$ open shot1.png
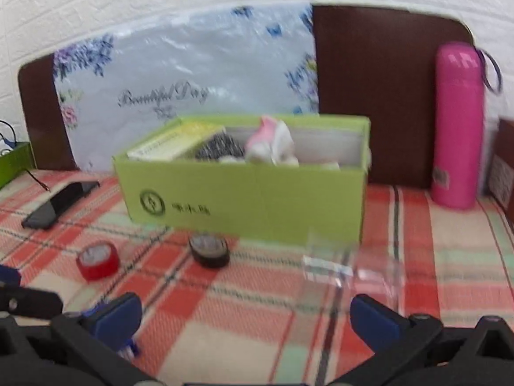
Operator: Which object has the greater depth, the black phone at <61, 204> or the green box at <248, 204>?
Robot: It would be the black phone.
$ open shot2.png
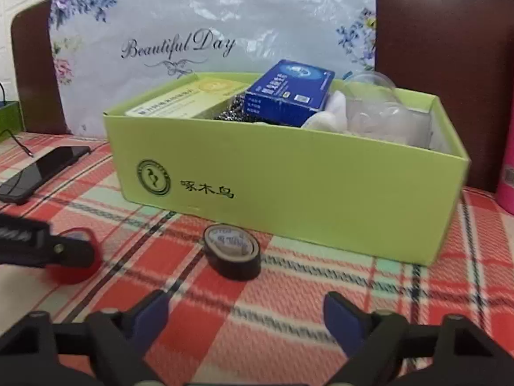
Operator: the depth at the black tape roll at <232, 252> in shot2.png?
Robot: 21.2 cm, roughly.
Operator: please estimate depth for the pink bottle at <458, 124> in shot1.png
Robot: 30.7 cm.
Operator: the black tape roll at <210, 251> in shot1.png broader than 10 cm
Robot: No.
